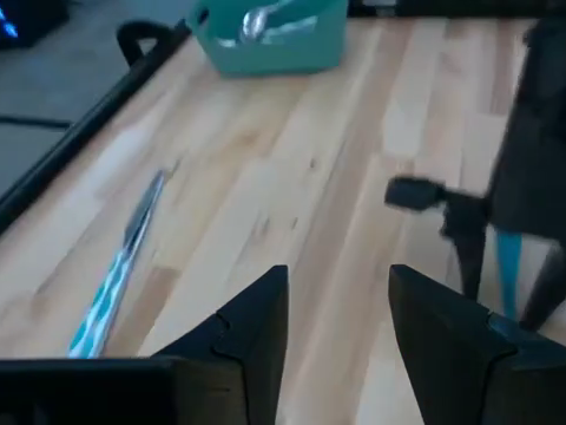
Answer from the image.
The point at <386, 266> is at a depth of 31.2 cm.
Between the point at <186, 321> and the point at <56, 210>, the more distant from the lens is the point at <56, 210>.
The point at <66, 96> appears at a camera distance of 234.3 cm.
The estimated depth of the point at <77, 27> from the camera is 295.3 cm.
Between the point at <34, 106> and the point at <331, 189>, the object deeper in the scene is the point at <34, 106>.
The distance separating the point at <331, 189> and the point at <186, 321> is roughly 18.0 cm.
